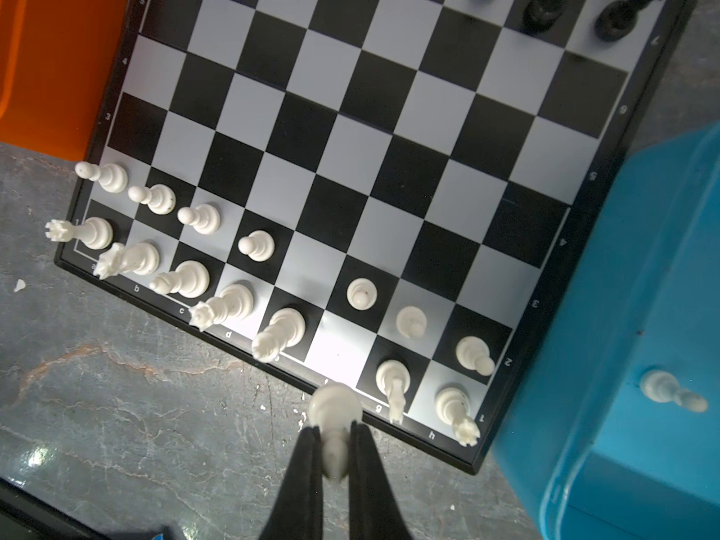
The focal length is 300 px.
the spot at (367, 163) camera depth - 0.16 meters
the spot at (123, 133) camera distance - 0.17 meters
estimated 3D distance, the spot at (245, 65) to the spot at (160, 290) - 0.12 meters
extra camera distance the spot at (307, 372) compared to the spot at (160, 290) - 0.03 meters
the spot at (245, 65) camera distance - 0.16 meters
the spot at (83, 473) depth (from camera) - 0.20 meters
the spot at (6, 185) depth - 0.19 meters
